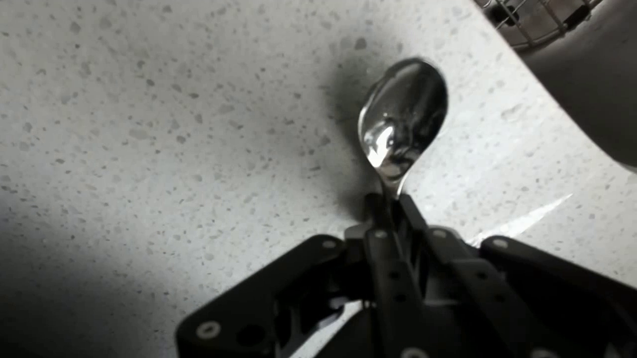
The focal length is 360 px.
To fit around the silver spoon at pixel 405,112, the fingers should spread 1 in.
